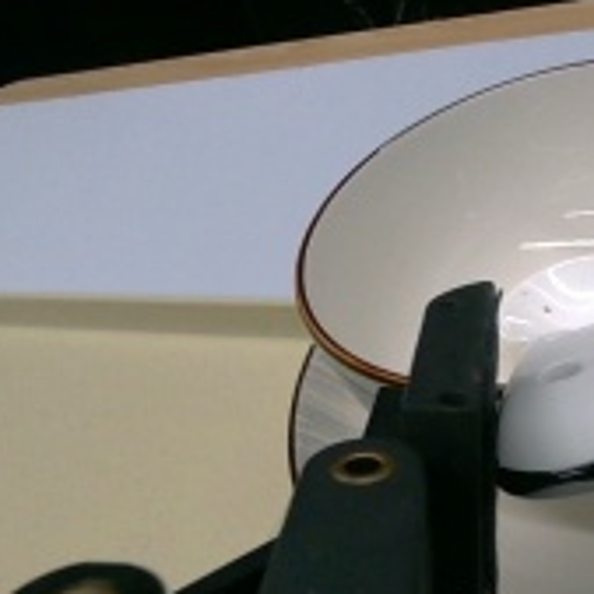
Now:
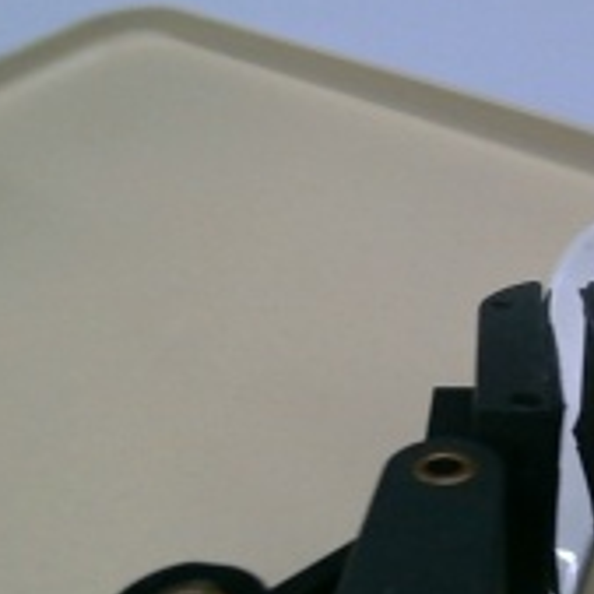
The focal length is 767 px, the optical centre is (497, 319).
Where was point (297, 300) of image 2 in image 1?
out of view
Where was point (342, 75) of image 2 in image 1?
out of view
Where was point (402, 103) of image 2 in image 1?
out of view
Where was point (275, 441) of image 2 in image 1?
out of view
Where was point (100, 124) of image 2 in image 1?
out of view
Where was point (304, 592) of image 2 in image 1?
on the gripper
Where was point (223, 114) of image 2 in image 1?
out of view
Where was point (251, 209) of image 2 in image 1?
out of view
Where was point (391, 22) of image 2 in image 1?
[1, 240]
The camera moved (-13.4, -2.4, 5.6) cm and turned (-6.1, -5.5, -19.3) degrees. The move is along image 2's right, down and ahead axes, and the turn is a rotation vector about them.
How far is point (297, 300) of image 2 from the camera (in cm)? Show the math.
Match in image 1: out of view, so can't triangulate
Estimated depth ≈ 21.4 cm
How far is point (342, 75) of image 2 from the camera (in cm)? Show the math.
Match in image 1: out of view, so can't triangulate
Estimated depth ≈ 29.0 cm
